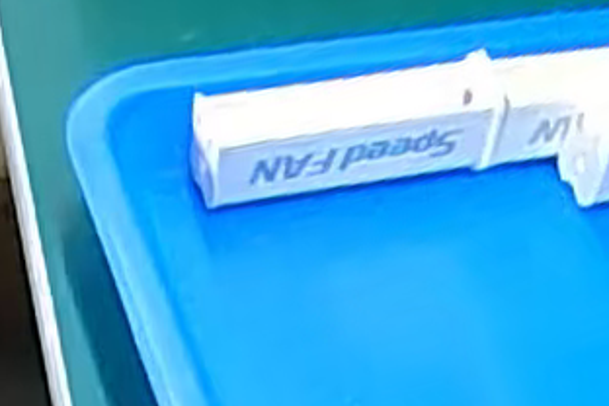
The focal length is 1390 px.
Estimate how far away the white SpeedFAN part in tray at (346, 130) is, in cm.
46.3
